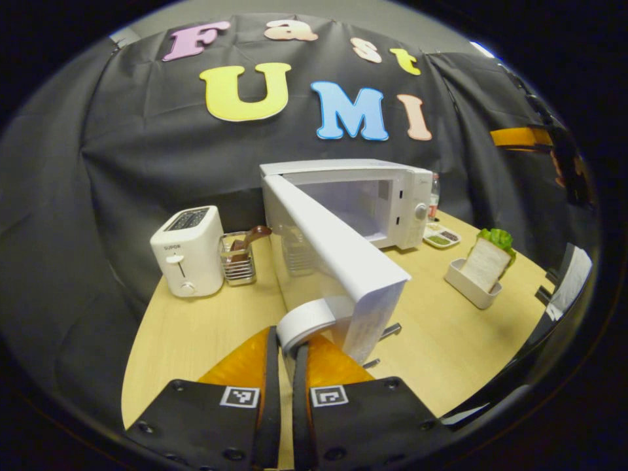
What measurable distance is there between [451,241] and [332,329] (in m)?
0.705

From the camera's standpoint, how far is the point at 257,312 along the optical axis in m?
0.389

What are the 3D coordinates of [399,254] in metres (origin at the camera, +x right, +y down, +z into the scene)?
(0.260, 0.062, 0.594)

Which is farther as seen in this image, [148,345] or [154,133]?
[154,133]

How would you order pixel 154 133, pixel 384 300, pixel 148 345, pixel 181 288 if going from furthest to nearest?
pixel 154 133
pixel 181 288
pixel 148 345
pixel 384 300

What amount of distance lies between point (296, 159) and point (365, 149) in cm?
32.4

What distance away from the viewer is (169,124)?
48.8 cm

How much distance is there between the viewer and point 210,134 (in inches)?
22.42

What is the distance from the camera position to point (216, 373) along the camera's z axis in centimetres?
7.3

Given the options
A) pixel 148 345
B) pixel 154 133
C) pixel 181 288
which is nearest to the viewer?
pixel 148 345

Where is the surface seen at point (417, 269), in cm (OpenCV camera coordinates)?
(28.6, 10.3, 51.5)

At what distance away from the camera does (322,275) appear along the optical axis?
0.440 ft

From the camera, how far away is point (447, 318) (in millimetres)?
344

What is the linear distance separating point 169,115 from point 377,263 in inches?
31.57

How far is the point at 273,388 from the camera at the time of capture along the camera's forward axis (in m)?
0.067

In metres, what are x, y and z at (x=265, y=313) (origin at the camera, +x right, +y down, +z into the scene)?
(-0.093, 0.180, 0.386)

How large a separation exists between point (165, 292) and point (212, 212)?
0.271m

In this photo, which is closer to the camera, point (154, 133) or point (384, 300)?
point (384, 300)

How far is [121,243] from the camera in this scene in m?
0.570

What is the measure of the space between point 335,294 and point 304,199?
0.139 metres

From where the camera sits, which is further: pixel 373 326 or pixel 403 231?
pixel 403 231

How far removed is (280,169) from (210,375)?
1.556 feet

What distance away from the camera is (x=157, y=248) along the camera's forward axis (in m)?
0.334
